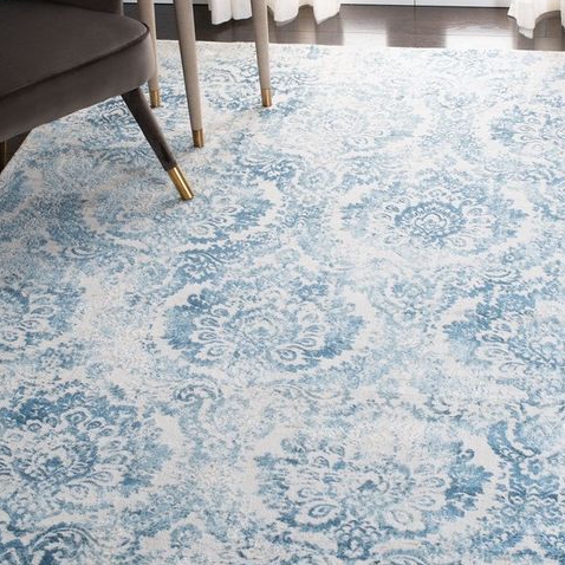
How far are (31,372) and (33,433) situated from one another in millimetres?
200

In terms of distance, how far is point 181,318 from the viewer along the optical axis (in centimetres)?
287

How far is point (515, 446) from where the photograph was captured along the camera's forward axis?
2.47m

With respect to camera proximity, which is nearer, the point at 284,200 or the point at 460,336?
the point at 460,336

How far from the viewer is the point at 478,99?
3.62 m

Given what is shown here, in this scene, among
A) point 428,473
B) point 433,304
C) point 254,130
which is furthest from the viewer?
point 254,130

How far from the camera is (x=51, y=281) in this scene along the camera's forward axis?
119 inches

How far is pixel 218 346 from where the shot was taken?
2777 millimetres

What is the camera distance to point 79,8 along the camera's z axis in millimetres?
3223

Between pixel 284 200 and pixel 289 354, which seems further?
pixel 284 200

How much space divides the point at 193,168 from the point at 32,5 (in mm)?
592

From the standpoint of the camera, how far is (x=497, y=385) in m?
2.61

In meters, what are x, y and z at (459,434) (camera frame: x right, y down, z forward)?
(0.34, 0.29, 2.50)

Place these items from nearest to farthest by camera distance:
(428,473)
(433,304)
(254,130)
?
(428,473), (433,304), (254,130)

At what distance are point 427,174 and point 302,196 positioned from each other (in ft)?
1.08

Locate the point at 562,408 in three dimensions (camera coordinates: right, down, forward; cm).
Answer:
(54, 24, 255)

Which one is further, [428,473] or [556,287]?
[556,287]

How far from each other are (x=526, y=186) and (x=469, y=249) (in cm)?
32

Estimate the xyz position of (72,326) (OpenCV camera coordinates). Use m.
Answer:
(-0.47, 0.10, 2.87)

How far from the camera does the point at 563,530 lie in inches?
89.9

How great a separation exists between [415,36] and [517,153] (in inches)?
32.1

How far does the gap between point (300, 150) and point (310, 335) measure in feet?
2.66

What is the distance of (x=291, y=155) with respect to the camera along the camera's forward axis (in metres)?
3.44
